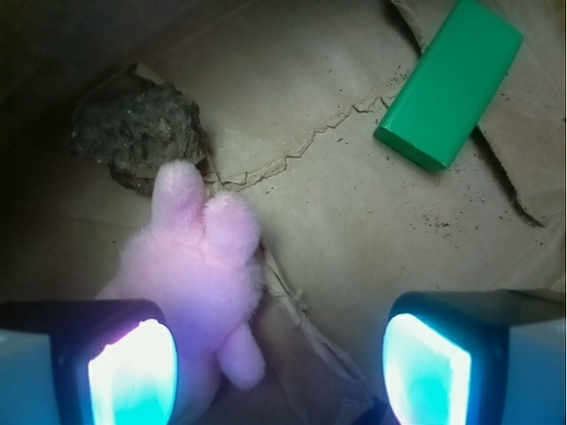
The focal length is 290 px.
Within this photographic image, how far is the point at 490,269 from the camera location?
0.116 m

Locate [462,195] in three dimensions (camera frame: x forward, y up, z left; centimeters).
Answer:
(12.0, 0.9, -8.2)

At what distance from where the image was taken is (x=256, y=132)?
0.126 metres

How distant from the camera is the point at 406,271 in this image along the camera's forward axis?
0.117 meters

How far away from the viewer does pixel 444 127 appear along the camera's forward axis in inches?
4.34

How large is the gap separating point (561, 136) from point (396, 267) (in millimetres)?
102

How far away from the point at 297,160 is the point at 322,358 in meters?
0.080

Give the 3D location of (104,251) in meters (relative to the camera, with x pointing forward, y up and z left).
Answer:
(0.121, -0.015, 0.069)

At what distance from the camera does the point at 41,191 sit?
12.6cm

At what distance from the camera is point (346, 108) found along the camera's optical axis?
4.91 inches

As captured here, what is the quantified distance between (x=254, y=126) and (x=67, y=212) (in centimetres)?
9.0

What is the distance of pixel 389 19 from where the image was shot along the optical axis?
12.8cm

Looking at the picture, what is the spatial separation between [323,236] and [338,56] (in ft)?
0.265

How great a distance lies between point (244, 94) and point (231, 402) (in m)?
0.129

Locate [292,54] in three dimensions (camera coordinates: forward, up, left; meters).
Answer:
(0.129, 0.073, -0.010)

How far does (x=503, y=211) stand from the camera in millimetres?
118

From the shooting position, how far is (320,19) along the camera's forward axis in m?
0.130

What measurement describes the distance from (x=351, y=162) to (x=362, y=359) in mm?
80
